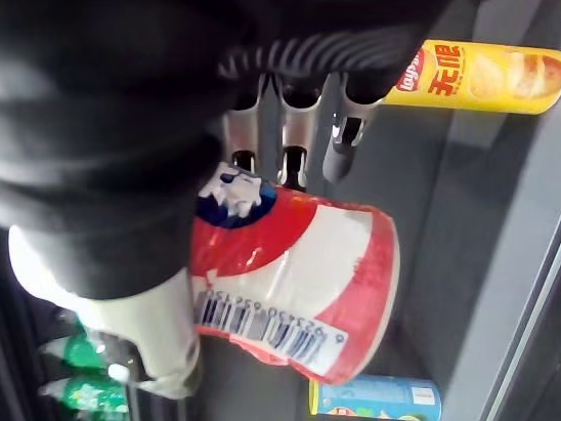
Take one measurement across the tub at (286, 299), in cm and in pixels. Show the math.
Actual size ≈ 5.4 cm
Endpoints: (273, 364), (308, 194)
Apparent size = sqrt((308 - 273)^2 + (364 - 194)^2) = 174 px
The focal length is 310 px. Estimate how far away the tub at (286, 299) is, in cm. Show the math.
Distance = focal length * actual size / apparent size = 310 * 5.4 / 174 = 9.6 cm
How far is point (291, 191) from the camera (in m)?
0.102
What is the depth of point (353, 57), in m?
0.069
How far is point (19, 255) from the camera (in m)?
0.088
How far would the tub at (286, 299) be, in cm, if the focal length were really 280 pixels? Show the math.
Distance = focal length * actual size / apparent size = 280 * 5.4 / 174 = 8.7 cm
